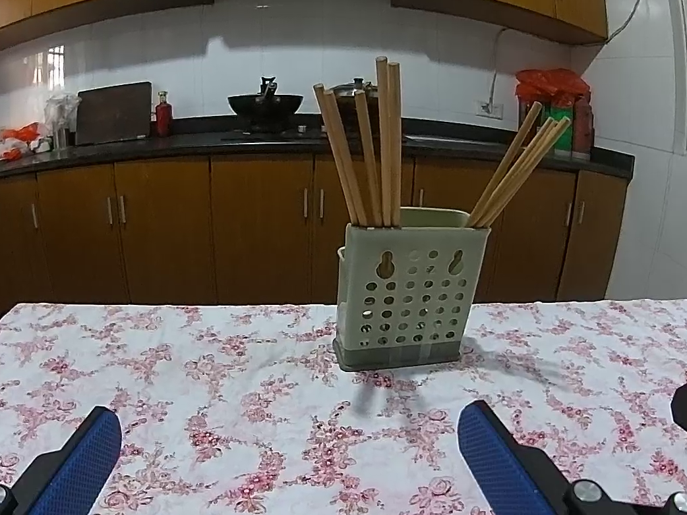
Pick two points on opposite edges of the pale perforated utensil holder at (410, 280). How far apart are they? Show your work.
Actual span: about 15.3 cm
Edges: (406, 365), (416, 208)
Apparent span = sqrt((416 - 406)^2 + (365 - 208)^2) = 157 px
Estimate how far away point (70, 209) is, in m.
1.439
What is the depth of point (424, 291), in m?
0.349
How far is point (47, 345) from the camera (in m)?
0.399
